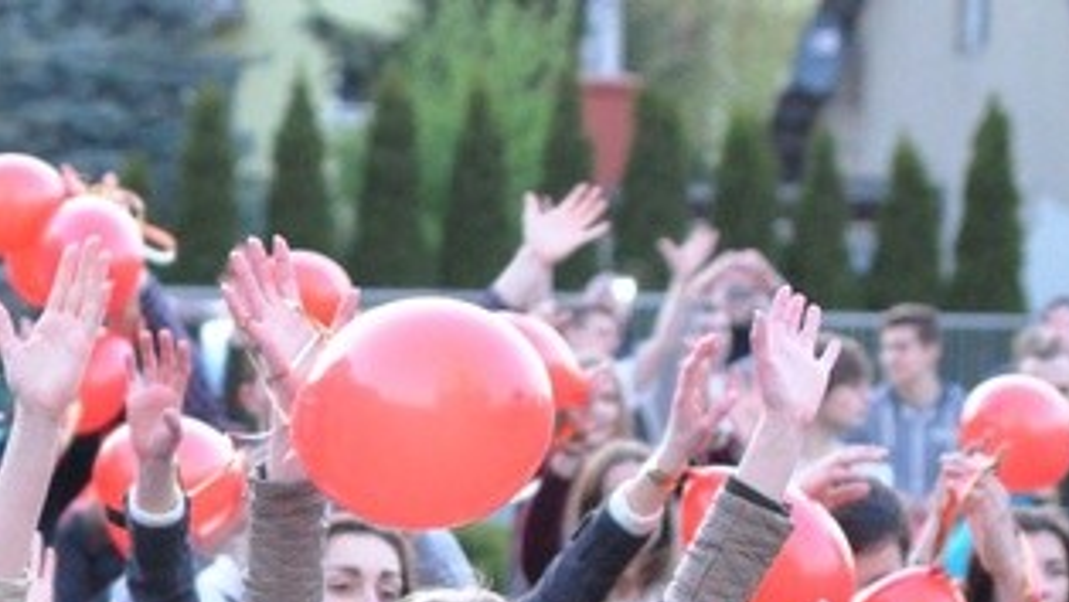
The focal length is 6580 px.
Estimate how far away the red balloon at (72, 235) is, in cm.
1411.8
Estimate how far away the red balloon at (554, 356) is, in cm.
1311.1
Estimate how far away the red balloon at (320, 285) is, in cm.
1283.2
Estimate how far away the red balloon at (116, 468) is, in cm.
1280.5
